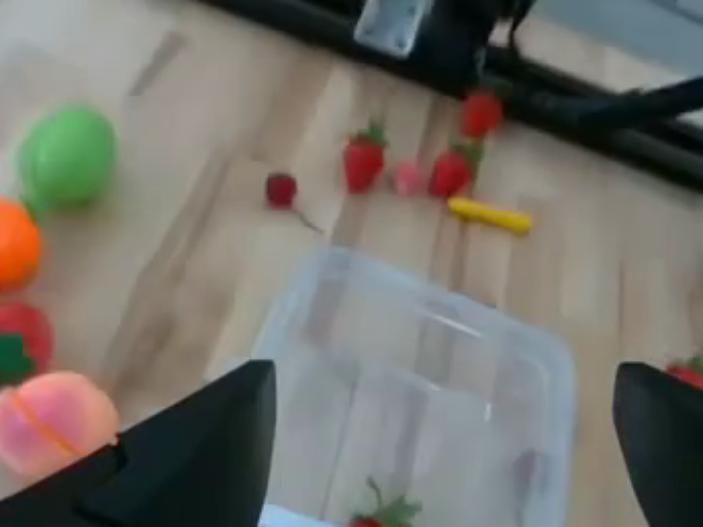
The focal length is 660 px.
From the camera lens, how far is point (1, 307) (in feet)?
1.118

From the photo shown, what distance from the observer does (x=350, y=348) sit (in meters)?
0.419

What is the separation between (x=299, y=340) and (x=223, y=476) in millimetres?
333

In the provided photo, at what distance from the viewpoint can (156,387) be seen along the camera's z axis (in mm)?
376

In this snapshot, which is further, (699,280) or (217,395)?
(699,280)

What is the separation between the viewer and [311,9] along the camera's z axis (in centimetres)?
57.9

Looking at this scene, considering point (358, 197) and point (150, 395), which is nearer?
point (150, 395)

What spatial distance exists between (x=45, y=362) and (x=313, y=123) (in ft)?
0.882

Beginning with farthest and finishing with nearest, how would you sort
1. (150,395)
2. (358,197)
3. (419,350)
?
(358,197) > (419,350) > (150,395)

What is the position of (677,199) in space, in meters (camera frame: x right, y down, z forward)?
(0.296, -0.058, 0.584)

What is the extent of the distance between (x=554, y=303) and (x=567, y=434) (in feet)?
0.496

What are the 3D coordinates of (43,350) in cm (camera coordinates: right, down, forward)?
(-15.8, 4.5, 34.9)

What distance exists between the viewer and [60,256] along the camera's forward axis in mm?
408

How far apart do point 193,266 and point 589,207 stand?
33.0 cm

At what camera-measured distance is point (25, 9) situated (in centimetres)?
51.9

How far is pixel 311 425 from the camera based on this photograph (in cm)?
38.3

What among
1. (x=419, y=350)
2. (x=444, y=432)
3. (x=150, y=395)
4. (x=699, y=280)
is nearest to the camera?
(x=150, y=395)

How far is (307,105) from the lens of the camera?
537 millimetres

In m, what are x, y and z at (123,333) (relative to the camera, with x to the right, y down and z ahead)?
(-0.131, 0.041, 0.390)

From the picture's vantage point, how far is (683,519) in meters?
0.083

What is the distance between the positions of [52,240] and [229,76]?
19.9cm

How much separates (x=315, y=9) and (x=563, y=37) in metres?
0.272
